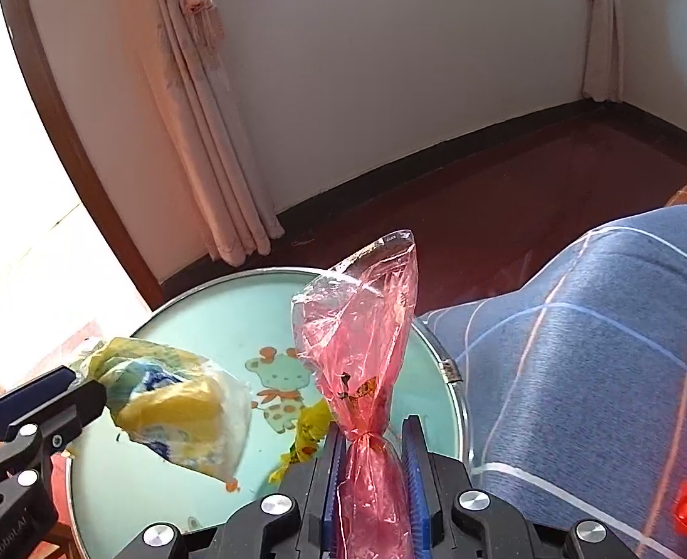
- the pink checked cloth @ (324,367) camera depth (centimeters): No pink checked cloth visible.
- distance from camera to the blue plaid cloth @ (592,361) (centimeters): 14.6
